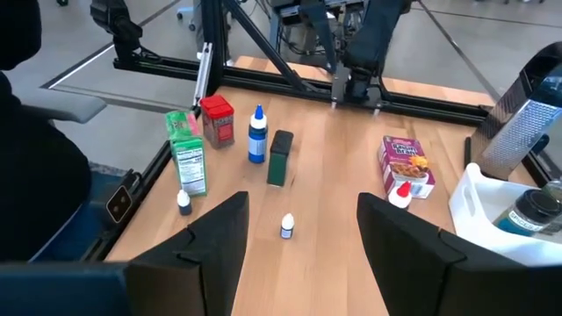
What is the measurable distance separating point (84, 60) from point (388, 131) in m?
2.74

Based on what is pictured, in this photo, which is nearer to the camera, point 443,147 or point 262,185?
point 262,185

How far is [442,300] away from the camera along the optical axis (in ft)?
0.20

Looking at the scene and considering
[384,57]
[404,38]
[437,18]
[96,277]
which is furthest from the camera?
[437,18]

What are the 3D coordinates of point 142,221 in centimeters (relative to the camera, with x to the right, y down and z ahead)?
(-21.0, 9.9, 43.4)

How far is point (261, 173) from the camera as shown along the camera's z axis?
1.732ft

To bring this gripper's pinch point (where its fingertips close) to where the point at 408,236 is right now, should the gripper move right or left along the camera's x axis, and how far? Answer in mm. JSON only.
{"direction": "right", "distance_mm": 22}

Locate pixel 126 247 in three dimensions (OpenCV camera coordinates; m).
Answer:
(-0.217, 0.129, 0.403)

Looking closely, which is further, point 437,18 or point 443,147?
point 437,18

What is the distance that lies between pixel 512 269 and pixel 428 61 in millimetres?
3562

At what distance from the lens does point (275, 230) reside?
44.2 cm

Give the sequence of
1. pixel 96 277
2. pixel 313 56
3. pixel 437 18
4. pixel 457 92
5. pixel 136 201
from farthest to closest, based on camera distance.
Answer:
1. pixel 437 18
2. pixel 313 56
3. pixel 457 92
4. pixel 136 201
5. pixel 96 277

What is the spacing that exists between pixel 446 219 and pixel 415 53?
3.28 m

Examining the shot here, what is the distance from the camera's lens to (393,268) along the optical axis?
0.263 feet

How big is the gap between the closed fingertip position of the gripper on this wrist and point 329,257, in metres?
0.34

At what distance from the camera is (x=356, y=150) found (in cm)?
59.7

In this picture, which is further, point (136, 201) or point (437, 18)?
point (437, 18)

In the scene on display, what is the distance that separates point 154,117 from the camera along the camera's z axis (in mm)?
1974

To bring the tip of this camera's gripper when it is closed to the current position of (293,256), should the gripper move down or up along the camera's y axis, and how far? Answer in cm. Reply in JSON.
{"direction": "down", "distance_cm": 12.7}

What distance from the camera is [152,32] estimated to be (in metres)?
2.89

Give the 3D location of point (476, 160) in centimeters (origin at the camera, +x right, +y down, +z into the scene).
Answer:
(38.9, 0.7, 56.0)

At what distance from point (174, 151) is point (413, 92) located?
2.225 ft

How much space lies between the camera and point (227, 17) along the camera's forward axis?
662mm

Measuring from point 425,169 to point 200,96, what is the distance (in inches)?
19.69

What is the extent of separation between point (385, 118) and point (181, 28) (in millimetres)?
2950

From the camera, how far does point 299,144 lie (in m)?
0.60

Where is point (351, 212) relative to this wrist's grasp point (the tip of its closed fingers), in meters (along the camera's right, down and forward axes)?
(0.110, 0.076, 0.370)
